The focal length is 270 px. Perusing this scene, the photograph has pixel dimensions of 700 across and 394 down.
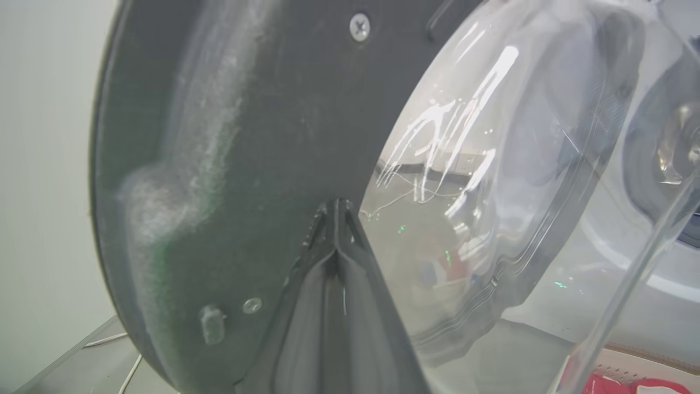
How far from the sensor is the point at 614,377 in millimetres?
403

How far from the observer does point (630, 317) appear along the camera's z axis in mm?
421

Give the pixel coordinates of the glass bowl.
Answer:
(492,192)
